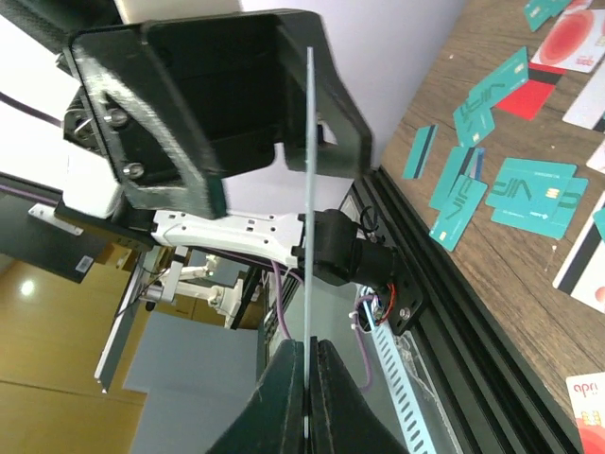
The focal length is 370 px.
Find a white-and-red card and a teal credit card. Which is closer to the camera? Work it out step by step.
White-and-red card: pixel (584, 388), depth ≈ 25.7 cm
Teal credit card: pixel (460, 205), depth ≈ 44.0 cm
Compare the depths: 25.7 < 44.0
Closer to the camera: white-and-red card
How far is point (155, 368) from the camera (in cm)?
350.6
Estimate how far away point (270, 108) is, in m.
0.172
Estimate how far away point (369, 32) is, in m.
0.650
